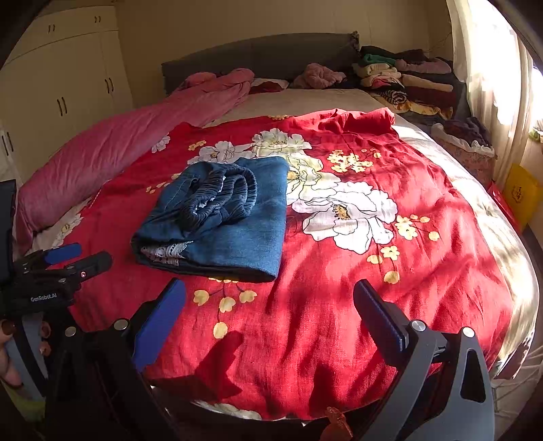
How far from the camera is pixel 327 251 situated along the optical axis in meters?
0.223

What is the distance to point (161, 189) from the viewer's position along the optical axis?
39.8 centimetres

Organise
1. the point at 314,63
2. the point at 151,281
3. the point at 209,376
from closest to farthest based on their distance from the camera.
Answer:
the point at 209,376 < the point at 151,281 < the point at 314,63

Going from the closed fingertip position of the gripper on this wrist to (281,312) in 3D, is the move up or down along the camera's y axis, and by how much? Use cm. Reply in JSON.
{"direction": "down", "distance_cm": 4.7}

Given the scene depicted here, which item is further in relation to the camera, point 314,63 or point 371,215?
point 314,63

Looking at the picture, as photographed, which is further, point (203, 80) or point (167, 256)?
point (203, 80)

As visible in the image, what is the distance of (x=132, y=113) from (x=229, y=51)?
1665 mm

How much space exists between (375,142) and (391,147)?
0.043 meters

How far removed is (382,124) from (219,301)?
1.916ft

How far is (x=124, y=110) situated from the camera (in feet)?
6.655

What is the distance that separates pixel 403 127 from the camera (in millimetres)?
581

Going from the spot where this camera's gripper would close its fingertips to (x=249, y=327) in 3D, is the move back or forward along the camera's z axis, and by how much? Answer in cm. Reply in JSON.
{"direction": "forward", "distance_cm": 4.9}

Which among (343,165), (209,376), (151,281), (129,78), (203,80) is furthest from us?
(129,78)

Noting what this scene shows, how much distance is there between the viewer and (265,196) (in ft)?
0.928

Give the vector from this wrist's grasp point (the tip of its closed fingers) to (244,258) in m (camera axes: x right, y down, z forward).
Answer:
(-0.026, -0.001, 0.082)

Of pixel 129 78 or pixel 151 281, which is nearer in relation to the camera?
pixel 151 281

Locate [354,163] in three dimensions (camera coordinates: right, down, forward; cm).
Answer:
(16.9, -11.9, 37.9)

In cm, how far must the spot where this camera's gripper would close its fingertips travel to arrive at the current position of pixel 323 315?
7.6

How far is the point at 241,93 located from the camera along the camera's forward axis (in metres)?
1.228

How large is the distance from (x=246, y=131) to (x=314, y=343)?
0.532m

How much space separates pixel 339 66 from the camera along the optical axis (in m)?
1.479

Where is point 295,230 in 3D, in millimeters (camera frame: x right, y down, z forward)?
(32, 9, 254)

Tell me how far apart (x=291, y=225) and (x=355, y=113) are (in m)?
0.446

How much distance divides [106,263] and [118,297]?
0.107m

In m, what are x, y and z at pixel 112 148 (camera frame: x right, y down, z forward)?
(-0.526, -0.253, 0.518)

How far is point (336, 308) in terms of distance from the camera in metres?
0.171

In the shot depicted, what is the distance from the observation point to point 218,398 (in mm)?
144
